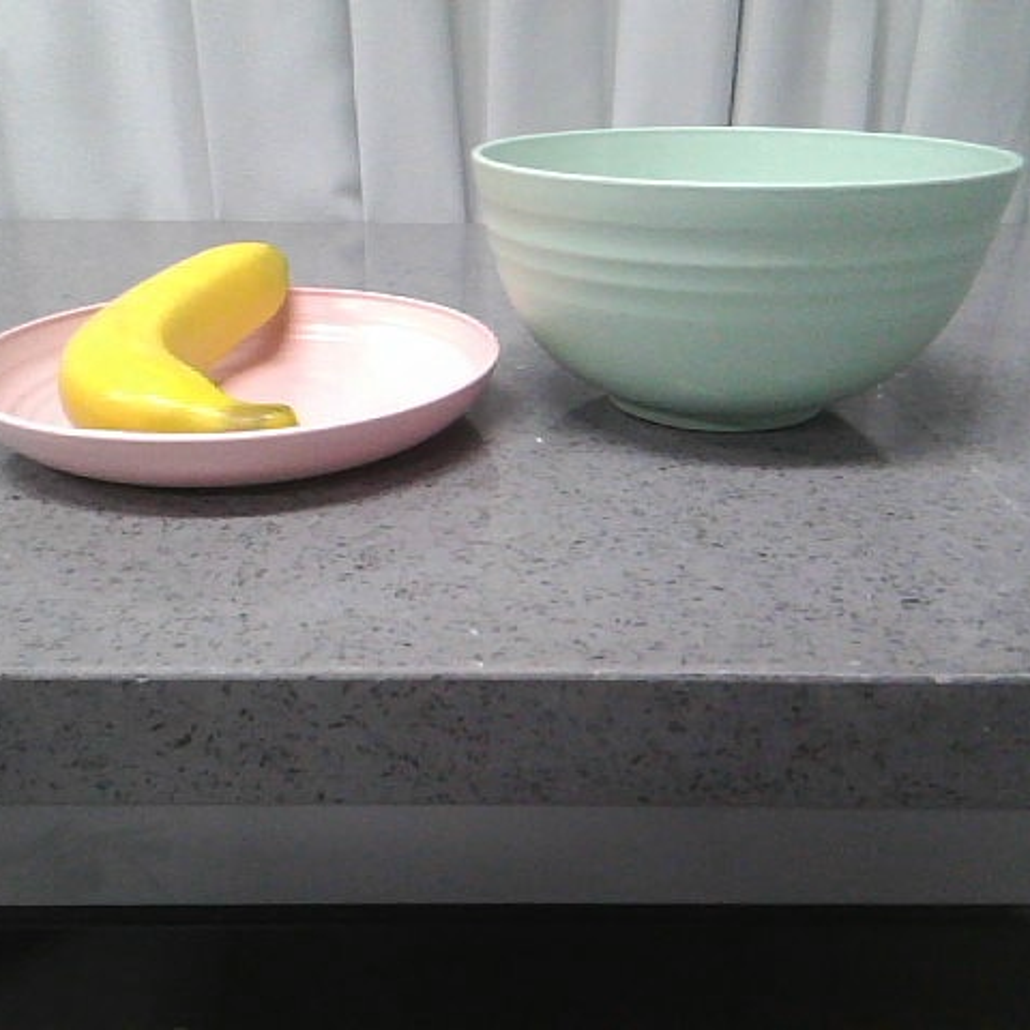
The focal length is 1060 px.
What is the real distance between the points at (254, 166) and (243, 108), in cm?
4.3
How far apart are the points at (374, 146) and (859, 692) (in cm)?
67.2
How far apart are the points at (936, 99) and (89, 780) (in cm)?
77.9
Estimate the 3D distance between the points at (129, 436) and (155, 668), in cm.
8.9
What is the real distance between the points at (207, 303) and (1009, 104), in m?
0.680
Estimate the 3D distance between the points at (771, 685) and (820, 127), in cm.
68.7
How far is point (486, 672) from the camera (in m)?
0.253
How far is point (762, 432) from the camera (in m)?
0.392
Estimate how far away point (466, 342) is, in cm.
44.4
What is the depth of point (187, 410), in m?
0.324
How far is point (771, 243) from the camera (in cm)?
31.6
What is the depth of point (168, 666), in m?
0.254
